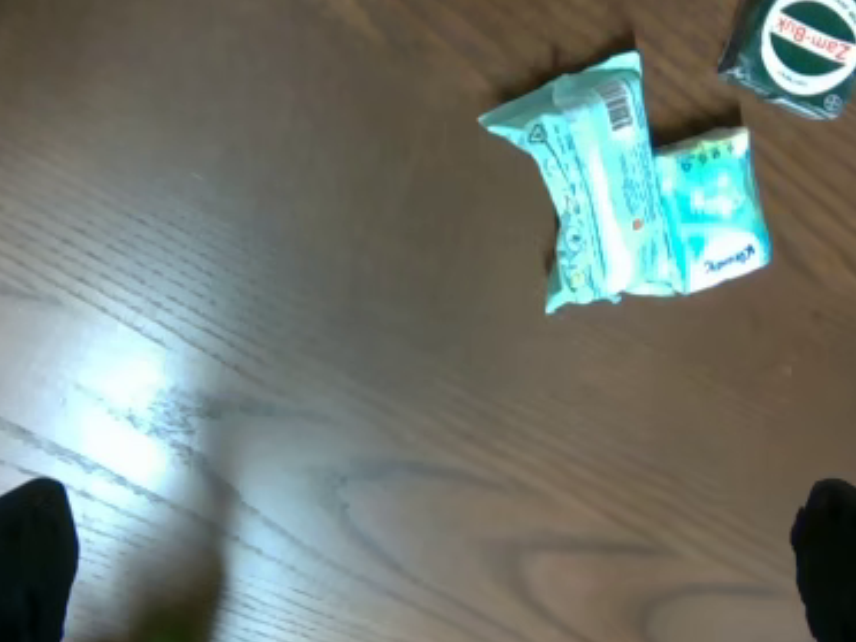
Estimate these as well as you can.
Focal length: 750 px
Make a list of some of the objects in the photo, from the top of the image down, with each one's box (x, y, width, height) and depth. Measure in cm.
1. light blue plastic packet: [481, 53, 193, 260]; 34.7 cm
2. light blue plastic packet: [656, 127, 115, 168]; 37.2 cm

